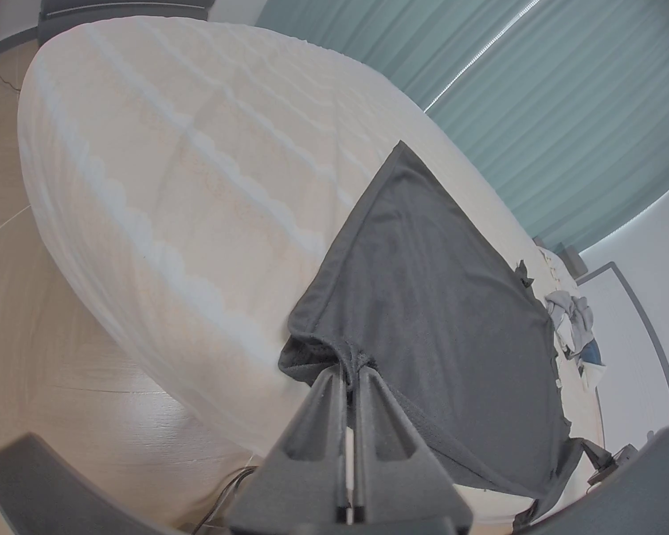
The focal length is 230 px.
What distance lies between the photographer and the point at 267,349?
121 mm

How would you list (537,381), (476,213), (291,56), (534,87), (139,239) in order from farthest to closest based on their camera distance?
(534,87)
(476,213)
(291,56)
(537,381)
(139,239)

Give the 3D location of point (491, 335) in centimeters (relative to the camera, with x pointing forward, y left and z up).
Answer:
(23.6, -18.7, -8.5)

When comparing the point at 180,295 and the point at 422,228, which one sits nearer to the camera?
the point at 180,295

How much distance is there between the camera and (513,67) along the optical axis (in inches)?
34.31

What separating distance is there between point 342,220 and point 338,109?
0.837 feet

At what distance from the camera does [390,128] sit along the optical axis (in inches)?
17.14

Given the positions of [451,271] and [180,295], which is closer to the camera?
[180,295]

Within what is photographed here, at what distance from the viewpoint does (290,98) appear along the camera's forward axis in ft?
0.847

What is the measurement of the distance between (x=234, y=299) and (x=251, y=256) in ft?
0.094

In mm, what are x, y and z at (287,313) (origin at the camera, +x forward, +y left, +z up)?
(135, 28, -27)

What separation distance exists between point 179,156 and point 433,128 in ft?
3.676

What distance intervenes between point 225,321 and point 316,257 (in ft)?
0.243

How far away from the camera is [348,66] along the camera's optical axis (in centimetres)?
61.7

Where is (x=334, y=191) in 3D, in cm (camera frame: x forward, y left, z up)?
(20.9, 0.0, 7.1)

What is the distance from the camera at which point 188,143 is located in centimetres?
14.0

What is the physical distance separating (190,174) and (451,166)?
0.713 metres

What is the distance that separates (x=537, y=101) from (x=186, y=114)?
73.33 inches

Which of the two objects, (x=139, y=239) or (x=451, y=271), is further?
(x=451, y=271)

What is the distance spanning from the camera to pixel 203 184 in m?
0.136

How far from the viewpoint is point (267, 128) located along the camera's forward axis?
0.647 ft

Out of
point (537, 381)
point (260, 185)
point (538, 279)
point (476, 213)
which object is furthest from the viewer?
point (538, 279)

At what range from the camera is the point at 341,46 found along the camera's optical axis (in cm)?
124.9
